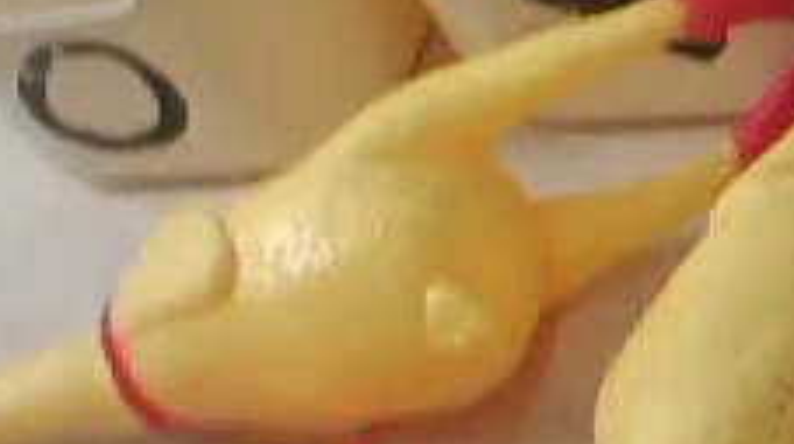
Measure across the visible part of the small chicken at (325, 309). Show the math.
Physical size ≈ 7.0 cm
Endpoints: (257, 188), (386, 416)
Apparent size = sqrt((386 - 257)^2 + (416 - 188)^2) = 262 px
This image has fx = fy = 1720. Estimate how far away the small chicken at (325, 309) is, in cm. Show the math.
Distance from the camera = focal length * physical size / apparent size = 1720 * 7.0 / 262 = 46.0 cm
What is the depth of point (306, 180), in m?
0.456
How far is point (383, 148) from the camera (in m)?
0.452
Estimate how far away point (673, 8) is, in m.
0.451
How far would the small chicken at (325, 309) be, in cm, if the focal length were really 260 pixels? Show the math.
Distance from the camera = focal length * physical size / apparent size = 260 * 7.0 / 262 = 6.9 cm
